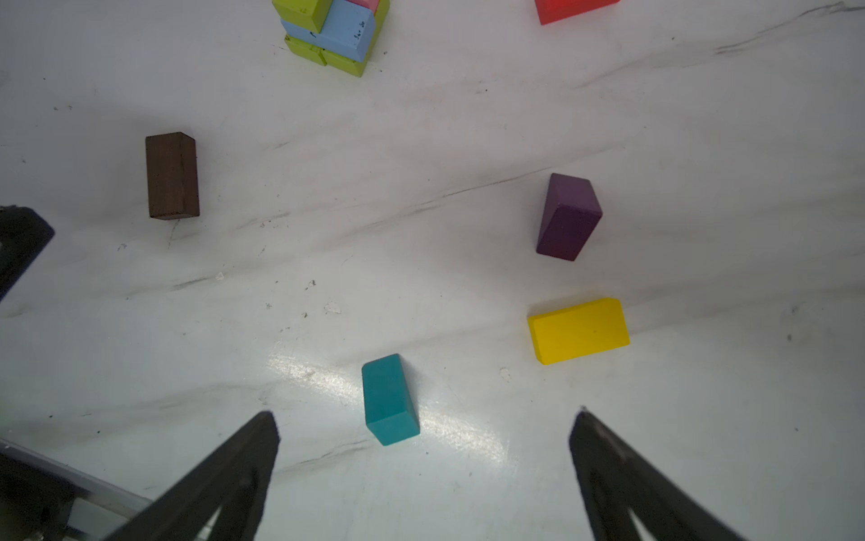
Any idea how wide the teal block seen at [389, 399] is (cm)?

3.3 centimeters.

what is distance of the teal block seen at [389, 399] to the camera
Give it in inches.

8.1 inches.

